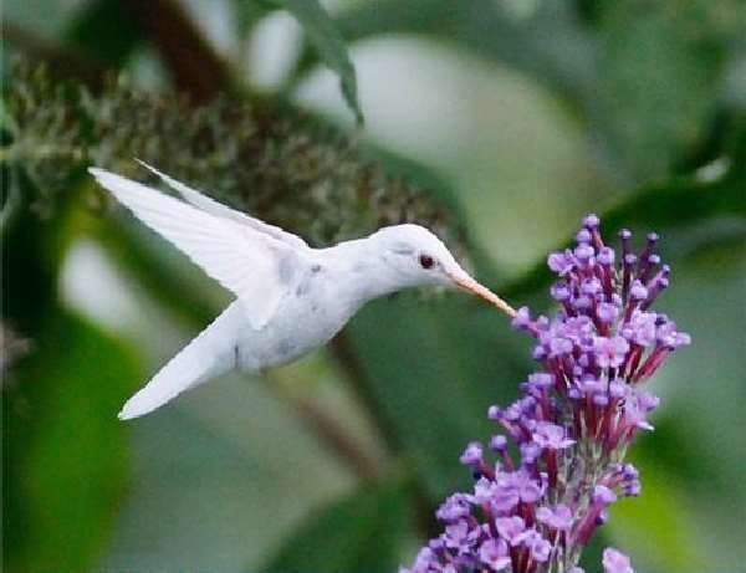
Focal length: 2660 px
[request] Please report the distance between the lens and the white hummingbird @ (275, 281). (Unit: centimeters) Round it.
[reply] 58 cm
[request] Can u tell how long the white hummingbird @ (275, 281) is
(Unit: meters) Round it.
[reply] 0.09 m
